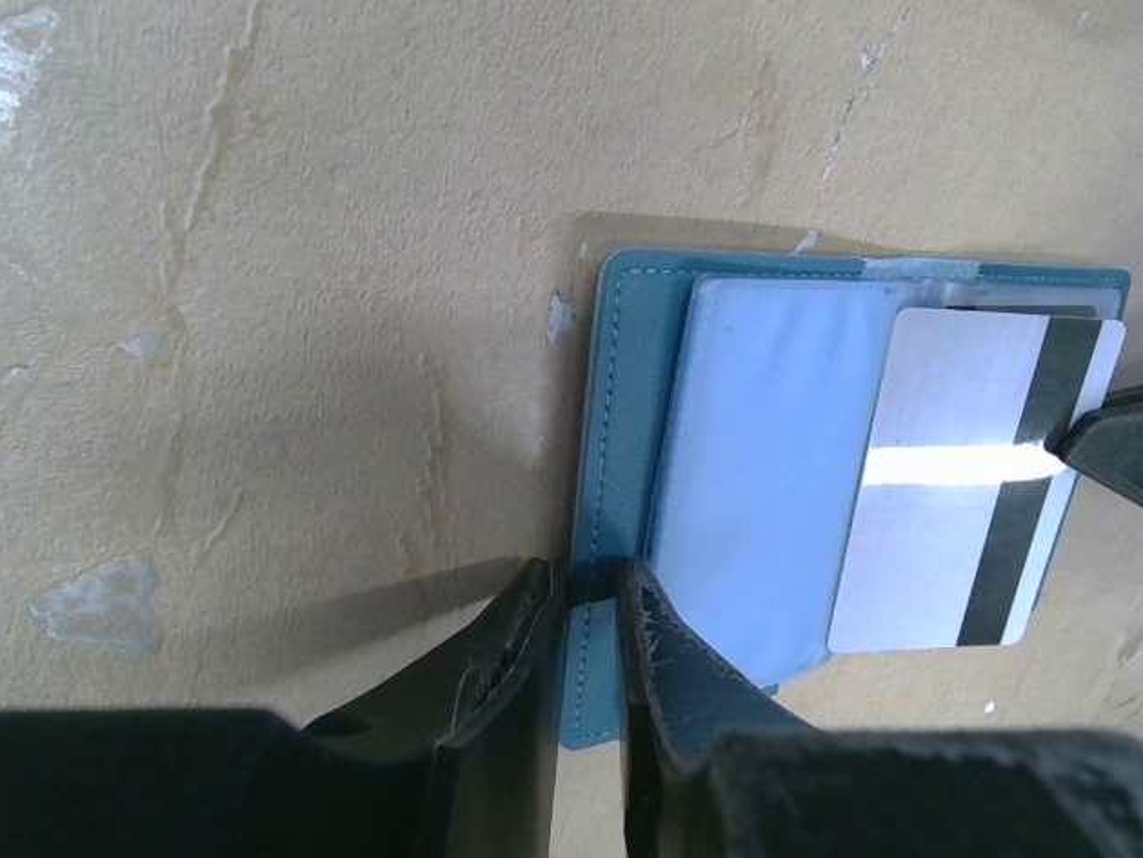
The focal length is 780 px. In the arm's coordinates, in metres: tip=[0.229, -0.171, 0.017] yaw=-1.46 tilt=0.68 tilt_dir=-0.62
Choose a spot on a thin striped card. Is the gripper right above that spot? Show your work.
Thin striped card: at (996, 377)
Where the gripper would land: (577, 562)
Offset right in the picture ≈ 0.096 m
Offset up in the picture ≈ 0.030 m
Picture right, in the arm's axes = (cos(yaw), sin(yaw)) = (cos(-1.46), sin(-1.46)) = (0.111, -0.994)
Picture up, in the arm's axes = (-sin(yaw), cos(yaw)) = (0.994, 0.111)
Move = offset right × picture right + offset up × picture up = 0.096 × (0.111, -0.994) + 0.030 × (0.994, 0.111) = (0.040, -0.092) m
Goal = tip + move = (0.229, -0.171) + (0.040, -0.092) = (0.269, -0.263) m
Length of the move = √(0.040² + (-0.092)²) = 0.100 m
Lined up (within 0.02 m)? 0.100 ≥ 0.02, so no
